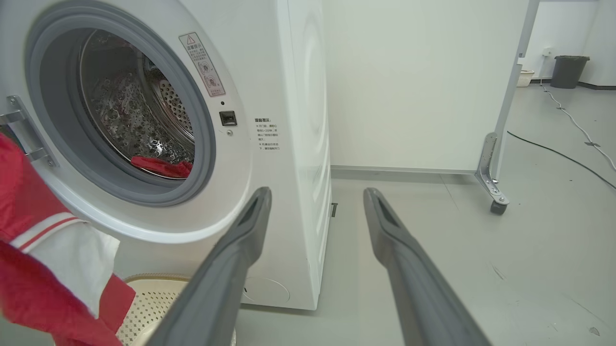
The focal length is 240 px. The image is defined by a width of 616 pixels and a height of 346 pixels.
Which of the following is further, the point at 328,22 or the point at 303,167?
the point at 328,22

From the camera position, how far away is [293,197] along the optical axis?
0.350 m

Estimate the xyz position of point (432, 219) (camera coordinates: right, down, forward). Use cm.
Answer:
(40.6, 15.6, 76.0)

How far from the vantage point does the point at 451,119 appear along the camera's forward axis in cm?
76.9

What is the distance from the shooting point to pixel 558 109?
1536 millimetres

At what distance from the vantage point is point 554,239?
64.6 cm

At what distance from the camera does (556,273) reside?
558 mm

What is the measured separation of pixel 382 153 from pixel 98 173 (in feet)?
2.649

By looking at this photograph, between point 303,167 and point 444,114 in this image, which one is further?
point 444,114

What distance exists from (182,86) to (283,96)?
0.134 m

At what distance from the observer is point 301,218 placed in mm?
370

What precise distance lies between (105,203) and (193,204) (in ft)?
0.615

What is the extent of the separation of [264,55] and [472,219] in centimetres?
80.4

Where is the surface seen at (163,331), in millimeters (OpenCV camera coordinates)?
(-32, 36, 52)

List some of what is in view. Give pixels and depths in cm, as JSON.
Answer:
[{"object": "dark bin", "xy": [570, 70], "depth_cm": 200.2}, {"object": "white washing machine", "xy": [288, 96], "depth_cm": 28.1}, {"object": "cream basket", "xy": [153, 298], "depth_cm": 49.7}, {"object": "wheeled white partition", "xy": [501, 143], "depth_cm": 78.5}]

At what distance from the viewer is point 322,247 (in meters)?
0.581

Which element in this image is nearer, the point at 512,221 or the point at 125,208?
the point at 125,208

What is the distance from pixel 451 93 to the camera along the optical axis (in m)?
0.727
